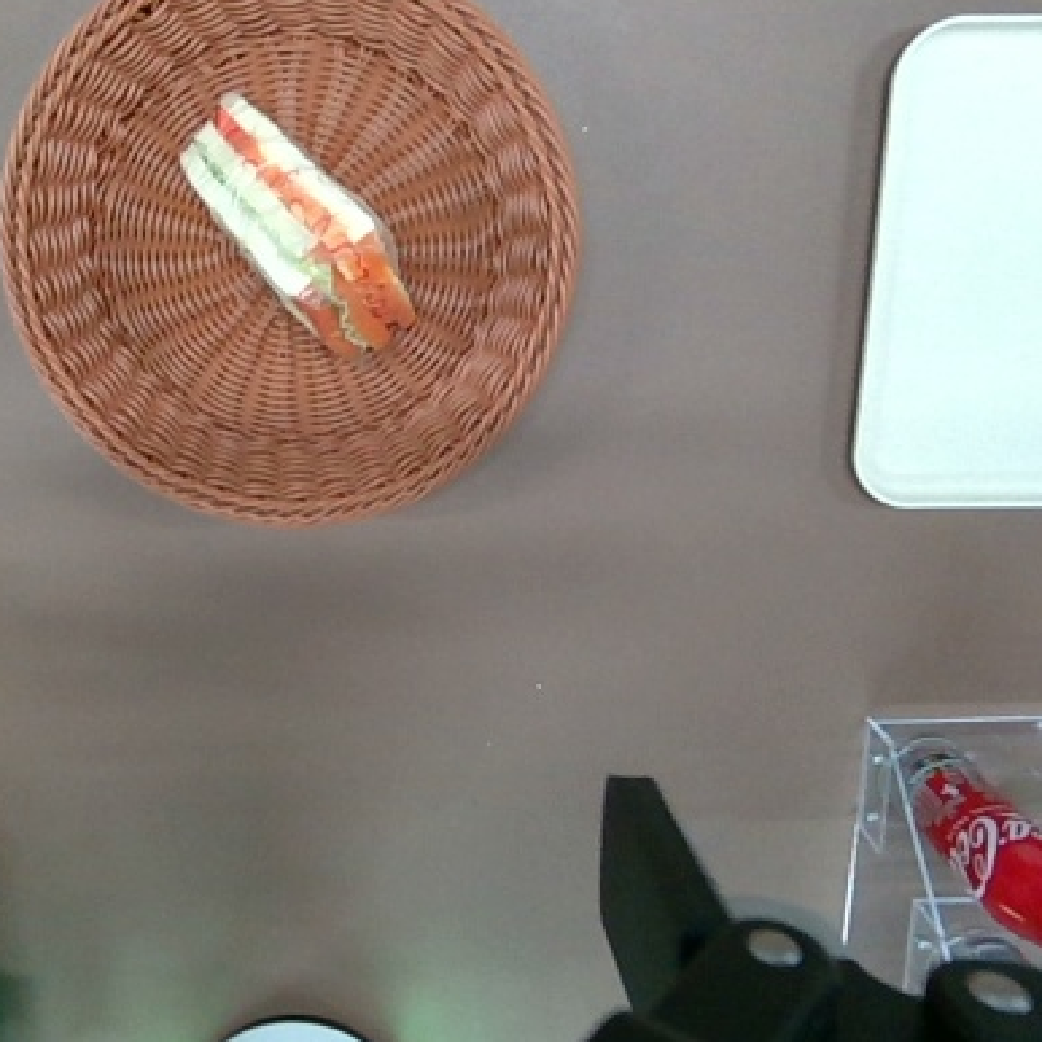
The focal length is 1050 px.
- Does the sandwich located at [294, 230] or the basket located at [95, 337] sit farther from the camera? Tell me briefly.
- The basket is the more distant one.
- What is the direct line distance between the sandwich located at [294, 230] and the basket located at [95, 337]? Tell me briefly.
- ~16.2cm
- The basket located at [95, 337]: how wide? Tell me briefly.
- Maybe 29.2cm.
